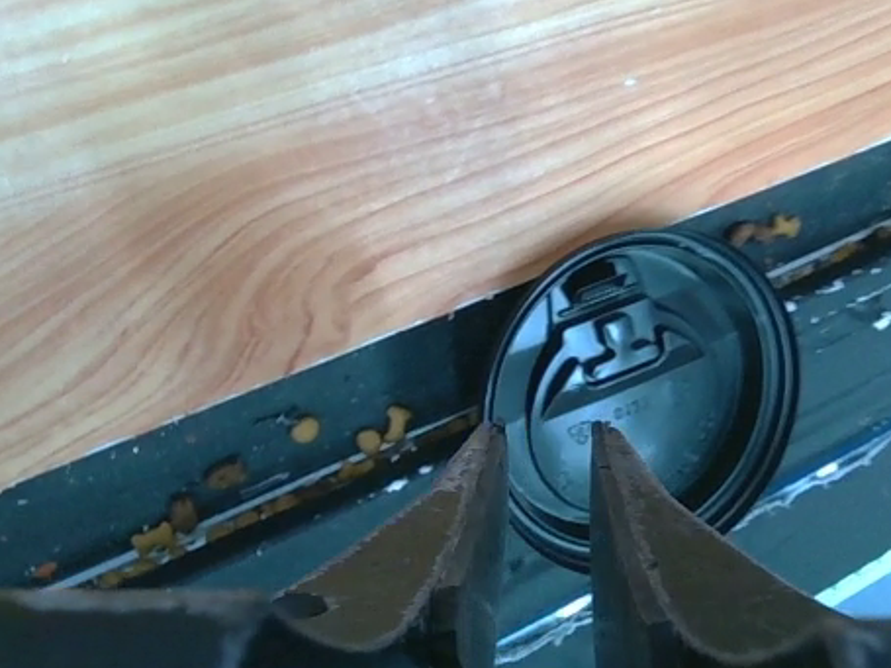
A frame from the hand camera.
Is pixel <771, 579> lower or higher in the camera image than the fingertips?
lower
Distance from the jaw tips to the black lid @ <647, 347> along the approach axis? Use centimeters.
6.0 cm
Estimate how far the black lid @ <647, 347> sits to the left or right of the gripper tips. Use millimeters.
right by 25 mm
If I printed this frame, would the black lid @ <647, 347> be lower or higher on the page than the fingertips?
higher
